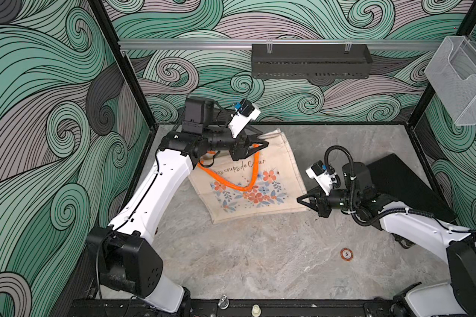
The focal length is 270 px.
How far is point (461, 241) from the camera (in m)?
0.465
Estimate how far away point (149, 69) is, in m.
1.069
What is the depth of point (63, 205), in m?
0.747
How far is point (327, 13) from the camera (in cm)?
90.6
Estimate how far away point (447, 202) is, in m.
1.036
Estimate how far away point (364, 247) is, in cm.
87.9
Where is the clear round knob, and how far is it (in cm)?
(224, 303), 75.1 cm
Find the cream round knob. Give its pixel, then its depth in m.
(256, 311), 0.726 m
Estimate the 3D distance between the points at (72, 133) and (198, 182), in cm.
38.2
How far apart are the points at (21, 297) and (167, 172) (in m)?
0.489
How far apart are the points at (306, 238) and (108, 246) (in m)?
0.607
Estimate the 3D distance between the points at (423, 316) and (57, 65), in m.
1.087
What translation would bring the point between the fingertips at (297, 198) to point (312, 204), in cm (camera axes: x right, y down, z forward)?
4.2, 1.2, -2.5
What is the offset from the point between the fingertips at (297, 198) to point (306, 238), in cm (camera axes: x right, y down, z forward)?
3.8, 14.6, 7.1
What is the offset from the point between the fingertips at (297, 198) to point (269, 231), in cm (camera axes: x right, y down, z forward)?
-8.4, 12.7, 9.2
